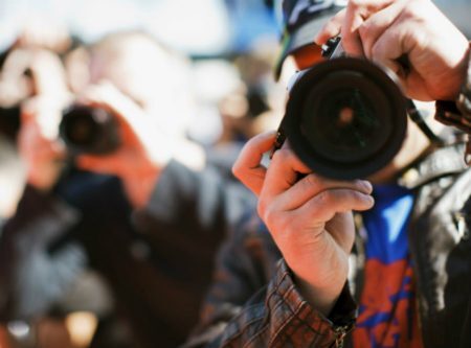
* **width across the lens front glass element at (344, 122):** 6.1 cm
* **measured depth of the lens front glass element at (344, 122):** 80.9 cm
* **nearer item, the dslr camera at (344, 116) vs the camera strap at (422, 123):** the dslr camera
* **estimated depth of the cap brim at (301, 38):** 100.4 cm
